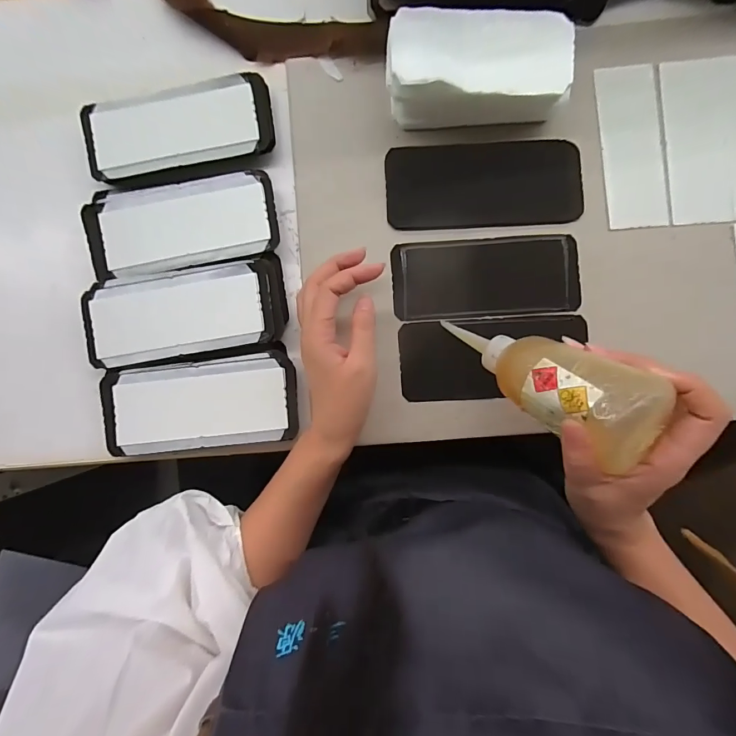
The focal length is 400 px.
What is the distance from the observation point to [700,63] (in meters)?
0.352

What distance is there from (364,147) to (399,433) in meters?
0.263

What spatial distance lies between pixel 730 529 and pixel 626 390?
33.8cm

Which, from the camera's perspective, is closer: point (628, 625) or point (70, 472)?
point (628, 625)

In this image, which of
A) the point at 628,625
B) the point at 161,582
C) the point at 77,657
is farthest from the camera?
the point at 161,582

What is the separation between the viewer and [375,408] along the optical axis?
1.176ft

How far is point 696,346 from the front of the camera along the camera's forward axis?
1.157ft

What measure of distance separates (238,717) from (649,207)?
1.527ft

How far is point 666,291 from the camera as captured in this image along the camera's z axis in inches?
13.74

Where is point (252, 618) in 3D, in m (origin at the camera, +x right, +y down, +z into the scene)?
(-0.070, 0.149, 0.248)

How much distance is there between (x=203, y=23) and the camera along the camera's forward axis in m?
0.358

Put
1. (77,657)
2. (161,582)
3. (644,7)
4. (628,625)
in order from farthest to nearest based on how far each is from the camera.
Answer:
(644,7)
(161,582)
(77,657)
(628,625)

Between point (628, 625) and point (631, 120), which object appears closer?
point (628, 625)

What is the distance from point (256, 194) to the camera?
0.347 metres

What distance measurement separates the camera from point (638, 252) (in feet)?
1.167

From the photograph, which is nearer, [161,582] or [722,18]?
[161,582]

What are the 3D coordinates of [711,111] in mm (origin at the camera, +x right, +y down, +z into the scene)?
(302, -227, 353)

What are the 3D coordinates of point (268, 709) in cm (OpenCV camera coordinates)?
(-4.6, 15.7, 19.3)

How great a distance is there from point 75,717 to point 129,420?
0.639 feet

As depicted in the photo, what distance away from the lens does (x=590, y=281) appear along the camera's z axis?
14.11 inches

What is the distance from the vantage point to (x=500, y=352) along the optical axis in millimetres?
308

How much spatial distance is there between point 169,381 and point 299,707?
10.08 inches

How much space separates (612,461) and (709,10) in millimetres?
419
